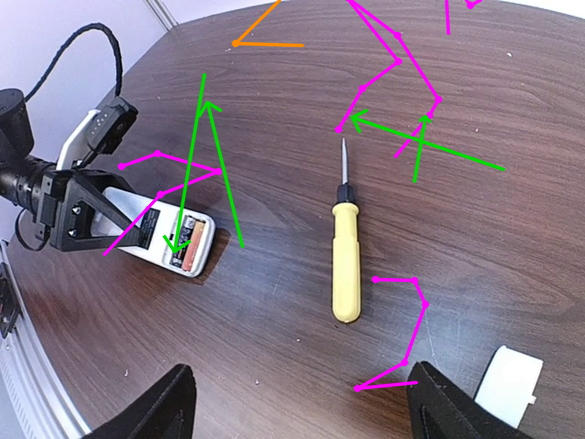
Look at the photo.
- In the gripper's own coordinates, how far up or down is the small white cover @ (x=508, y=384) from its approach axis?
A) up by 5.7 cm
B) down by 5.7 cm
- B
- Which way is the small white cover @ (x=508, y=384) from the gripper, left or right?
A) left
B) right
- B
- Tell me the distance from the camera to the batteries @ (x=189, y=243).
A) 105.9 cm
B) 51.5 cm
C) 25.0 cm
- C
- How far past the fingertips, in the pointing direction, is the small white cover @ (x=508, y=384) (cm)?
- 2.2 cm
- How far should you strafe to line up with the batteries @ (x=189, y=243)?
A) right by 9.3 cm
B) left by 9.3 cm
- B
